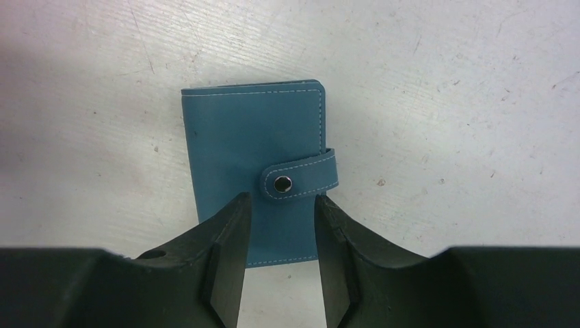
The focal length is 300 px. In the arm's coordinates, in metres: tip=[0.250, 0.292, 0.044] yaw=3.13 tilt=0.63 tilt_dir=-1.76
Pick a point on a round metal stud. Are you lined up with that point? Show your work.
Round metal stud: at (282, 182)
Where the gripper would land if lowered straight down: (279, 191)
Gap right in the picture ~ 0.002 m
Gap up in the picture ~ 0.004 m
Picture right, in the arm's axes = (cos(yaw), sin(yaw)) = (cos(3.13), sin(3.13)) = (-1.000, 0.012)
Picture up, in the arm's axes = (-sin(yaw), cos(yaw)) = (-0.012, -1.000)
Move = gap right * picture right + gap up * picture up = 0.002 * (-1.000, 0.012) + 0.004 * (-0.012, -1.000) = (-0.002, -0.004) m
Target = tip + move = (0.250, 0.292) + (-0.002, -0.004) = (0.248, 0.288) m
Distance to move = sqrt((-0.002)**2 + (-0.004)**2) = 0.004 m
Lined up (within 0.02 m)? 0.004 < 0.02, so yes
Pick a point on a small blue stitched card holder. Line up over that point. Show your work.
Small blue stitched card holder: at (258, 152)
Where the gripper would land if lowered straight down: (279, 191)
Gap right in the picture ~ -0.010 m
Gap up in the picture ~ 0.021 m
Picture right, in the arm's axes = (cos(yaw), sin(yaw)) = (cos(3.13), sin(3.13)) = (-1.000, 0.012)
Picture up, in the arm's axes = (-sin(yaw), cos(yaw)) = (-0.012, -1.000)
Move = gap right * picture right + gap up * picture up = -0.010 * (-1.000, 0.012) + 0.021 * (-0.012, -1.000) = (0.010, -0.021) m
Target = tip + move = (0.250, 0.292) + (0.010, -0.021) = (0.260, 0.271) m
Distance to move = sqrt(0.010**2 + (-0.021)**2) = 0.023 m
Already lined up (within 0.02 m)? 0.023 >= 0.02, so no
